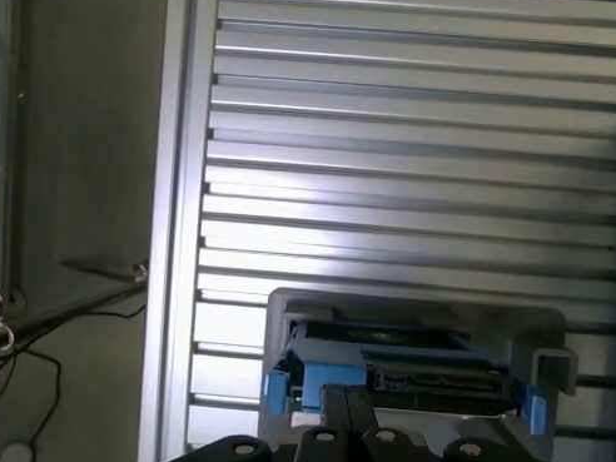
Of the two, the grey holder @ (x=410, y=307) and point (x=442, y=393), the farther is the grey holder @ (x=410, y=307).
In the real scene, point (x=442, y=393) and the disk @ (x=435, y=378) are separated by 0.7 centimeters, point to point.
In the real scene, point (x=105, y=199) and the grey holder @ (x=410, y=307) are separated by 101.5 centimeters, point to point.
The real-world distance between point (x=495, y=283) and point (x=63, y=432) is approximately 123.5 centimeters.
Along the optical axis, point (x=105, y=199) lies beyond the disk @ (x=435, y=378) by 98.2 centimeters.
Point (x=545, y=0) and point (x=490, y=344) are 24.9 centimeters apart.
